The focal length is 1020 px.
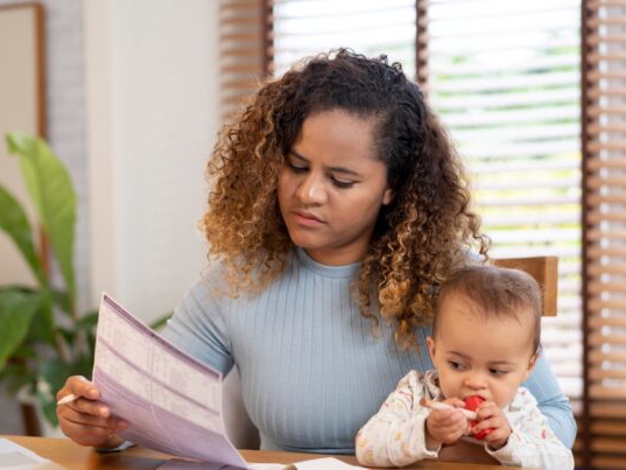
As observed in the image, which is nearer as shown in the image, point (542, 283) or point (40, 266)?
point (542, 283)

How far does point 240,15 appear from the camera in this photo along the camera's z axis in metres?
3.62

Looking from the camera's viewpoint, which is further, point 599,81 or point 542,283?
point 599,81

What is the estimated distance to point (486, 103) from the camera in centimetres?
336

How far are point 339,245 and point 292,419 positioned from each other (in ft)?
1.07

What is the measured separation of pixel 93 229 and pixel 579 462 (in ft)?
6.02

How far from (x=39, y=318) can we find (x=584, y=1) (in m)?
2.06

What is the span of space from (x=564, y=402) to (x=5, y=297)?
6.76 ft

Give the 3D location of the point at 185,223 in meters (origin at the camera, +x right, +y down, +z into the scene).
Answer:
(-0.46, -0.04, 3.67)

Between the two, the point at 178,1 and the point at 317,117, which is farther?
the point at 178,1

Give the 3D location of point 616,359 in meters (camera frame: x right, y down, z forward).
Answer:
(0.92, 0.38, 3.15)

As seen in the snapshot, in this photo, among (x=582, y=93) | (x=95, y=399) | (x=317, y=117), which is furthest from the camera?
(x=582, y=93)

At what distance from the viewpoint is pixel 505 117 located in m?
3.34

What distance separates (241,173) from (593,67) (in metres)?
1.66

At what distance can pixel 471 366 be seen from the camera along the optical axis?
1.56m

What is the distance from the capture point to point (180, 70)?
145 inches

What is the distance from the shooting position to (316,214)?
1.74m

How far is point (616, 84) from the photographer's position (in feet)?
10.6

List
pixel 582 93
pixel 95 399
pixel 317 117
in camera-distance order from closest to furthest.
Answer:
pixel 95 399 < pixel 317 117 < pixel 582 93

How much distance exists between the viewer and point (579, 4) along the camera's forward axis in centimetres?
322

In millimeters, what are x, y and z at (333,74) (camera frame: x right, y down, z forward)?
(37, -284, 1810)

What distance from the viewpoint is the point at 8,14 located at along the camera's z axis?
3.78 m

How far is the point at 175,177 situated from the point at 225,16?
601mm
